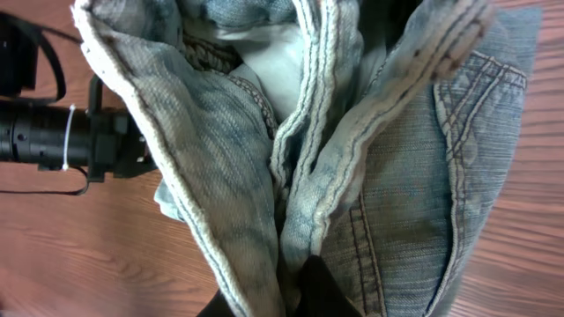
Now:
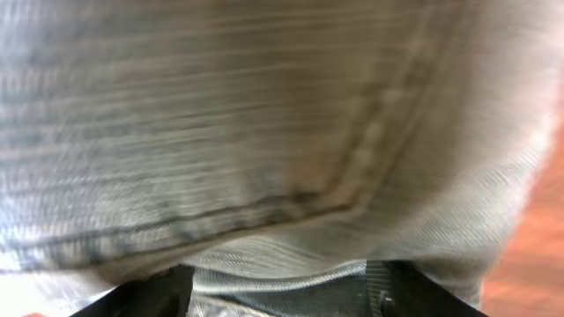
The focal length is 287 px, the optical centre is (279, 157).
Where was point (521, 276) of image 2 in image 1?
[479, 268]
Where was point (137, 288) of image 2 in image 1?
on the gripper
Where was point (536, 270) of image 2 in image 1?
[485, 266]
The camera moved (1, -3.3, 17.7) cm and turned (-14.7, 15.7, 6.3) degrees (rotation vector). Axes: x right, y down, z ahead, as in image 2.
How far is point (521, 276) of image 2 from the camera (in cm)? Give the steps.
Same point in image 1: (479, 268)
Lens distortion: small
Without the rotation = (479, 268) rotated by (14.7, -15.7, -6.3) degrees = (377, 166)
Disparity in x = 377 - 521 = -144 px
Pixels from centre = 377 - 279 = 98 px
Depth = (focal length · move right - pixels from centre · move ahead) / disparity = (287 · 1 - 98 · 17.7) / (-144) = (287 - 1734.6) / (-144) = -1447.6 / (-144) = 10.1 cm
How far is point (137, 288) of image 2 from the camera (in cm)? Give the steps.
Same point in image 1: it moves with the camera, so can't triangulate
Depth ≈ 6.5 cm
